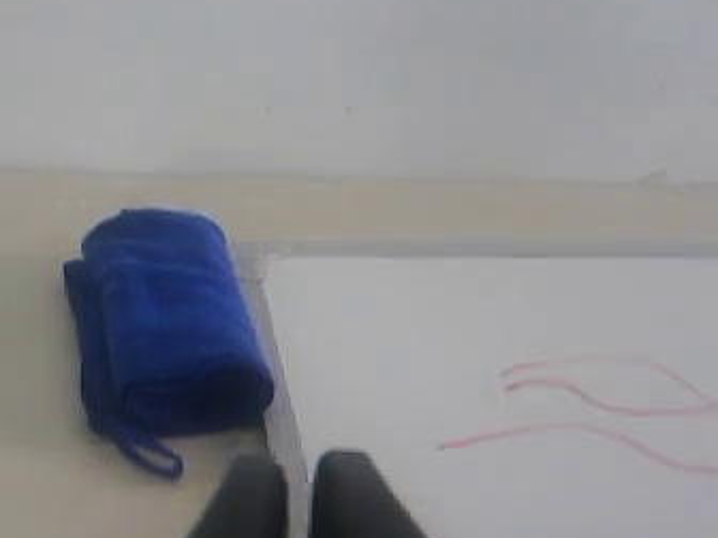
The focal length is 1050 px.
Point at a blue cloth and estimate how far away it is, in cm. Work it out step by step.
Position in the image: (167, 342)
Endpoints: (79, 367), (250, 312)
Span in pixels = √((250 − 79)² + (367 − 312)²) = 180 px
Physical span ≈ 8.2 cm
Depth = focal length × physical span ÷ span in pixels = 1050 × 8.2 ÷ 180 = 47.8 cm
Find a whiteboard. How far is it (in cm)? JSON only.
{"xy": [631, 432], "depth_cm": 47.4}
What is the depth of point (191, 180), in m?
0.671
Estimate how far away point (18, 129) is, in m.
0.644
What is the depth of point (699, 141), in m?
0.710
